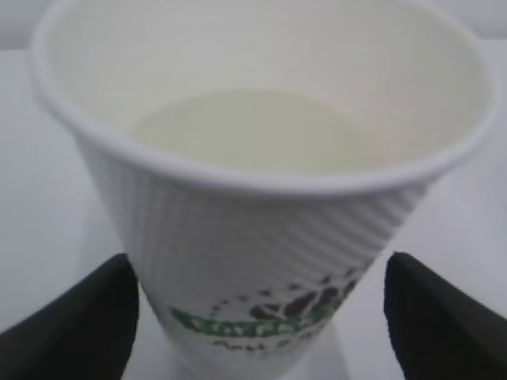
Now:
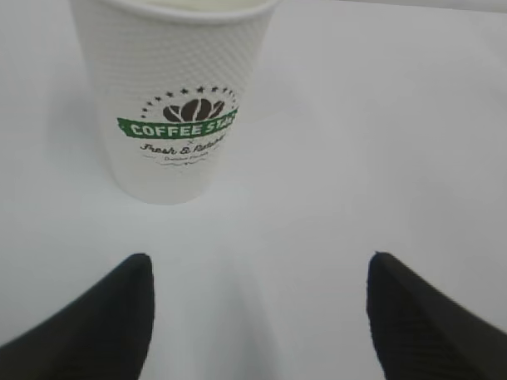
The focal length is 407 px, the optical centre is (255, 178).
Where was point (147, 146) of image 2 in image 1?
[218, 343]
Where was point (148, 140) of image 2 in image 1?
[220, 337]
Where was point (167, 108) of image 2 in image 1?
[258, 307]
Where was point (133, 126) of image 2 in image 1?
[196, 322]
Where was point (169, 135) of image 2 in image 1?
[258, 334]
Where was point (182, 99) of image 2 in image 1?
[288, 296]
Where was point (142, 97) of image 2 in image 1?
[216, 296]
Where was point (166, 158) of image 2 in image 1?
[250, 354]
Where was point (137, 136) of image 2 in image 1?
[202, 332]
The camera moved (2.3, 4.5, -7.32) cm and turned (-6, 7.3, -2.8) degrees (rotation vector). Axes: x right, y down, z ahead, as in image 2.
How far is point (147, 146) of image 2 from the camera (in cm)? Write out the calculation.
Same point in image 1: (218, 343)
Lens distortion: small
Without the rotation = (218, 343) rotated by (6, -7.3, 2.8) degrees = (160, 295)
Disparity in y = 295 - 146 = 149 px
Pixels from centre = 295 - 178 = 117 px
Depth = (focal length * move down - pixels from centre * move ahead) / disparity = (407 * 4.5 - 117 * (-7.32)) / 149 = (1831.5 - (-856.44)) / 149 = 2687.94 / 149 = 18.0 cm
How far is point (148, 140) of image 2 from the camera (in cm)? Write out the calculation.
Same point in image 1: (220, 337)
Lens distortion: small
Without the rotation = (220, 337) rotated by (6, -7.3, 2.8) degrees = (162, 289)
Disparity in y = 289 - 140 = 149 px
Pixels from centre = 289 - 178 = 111 px
Depth = (focal length * move down - pixels from centre * move ahead) / disparity = (407 * 4.5 - 111 * (-7.32)) / 149 = (1831.5 - (-812.52)) / 149 = 2644.02 / 149 = 17.7 cm
